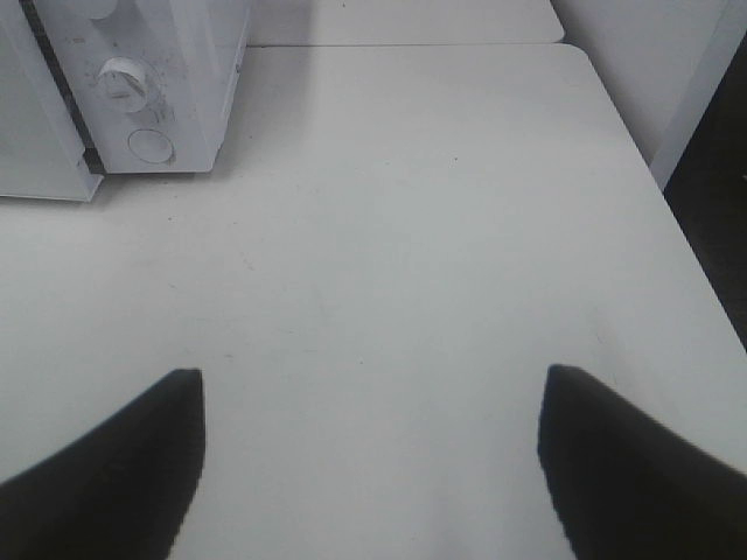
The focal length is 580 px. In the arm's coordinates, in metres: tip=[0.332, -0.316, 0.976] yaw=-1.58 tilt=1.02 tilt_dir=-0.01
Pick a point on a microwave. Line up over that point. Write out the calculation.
Microwave: pixel (151, 71)
Going straight down, the gripper lands: below the picture
Error right in the picture ≈ -0.161 m
Error up in the picture ≈ 0.332 m
Picture right, in the arm's axes = (cos(yaw), sin(yaw)) = (cos(-1.58), sin(-1.58)) = (-0.009, -1.000)
Picture up, in the arm's axes = (-sin(yaw), cos(yaw)) = (1.000, -0.009)
Move = error right * picture right + error up * picture up = -0.161 * (-0.009, -1.000) + 0.332 * (1.000, -0.009) = (0.333, 0.158) m
Target = tip + move = (0.332, -0.316) + (0.333, 0.158) = (0.665, -0.158) m
Length of the move = sqrt(0.333^2 + 0.158^2) = 0.369 m
Lined up to begin with (within 0.02 m)? 0.369 >= 0.02, so no
